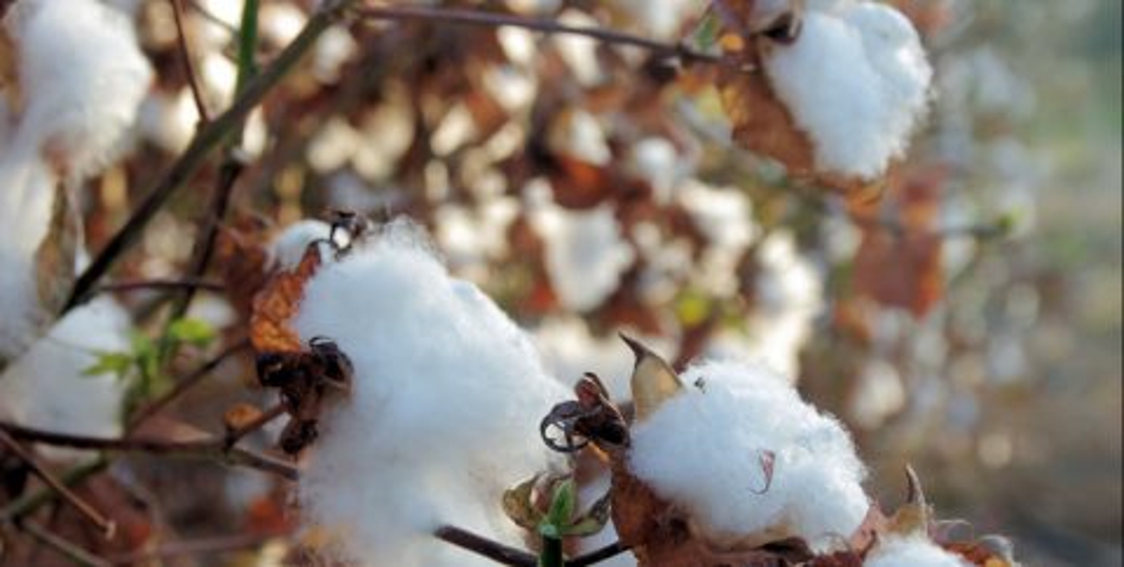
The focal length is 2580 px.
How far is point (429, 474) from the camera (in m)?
0.605
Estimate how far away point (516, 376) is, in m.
0.613
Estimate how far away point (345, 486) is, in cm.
60.6
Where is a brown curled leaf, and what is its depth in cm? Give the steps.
Position in the image: (282, 305)
Edge pixels: (261, 352), (314, 242)
Size in pixels = √((314 − 261)² + (352 − 242)²) = 122 px
Physical size ≈ 3.0 cm
Distance = focal length × physical size / size in pixels = 2580 × 3.0 / 122 = 63.4 cm
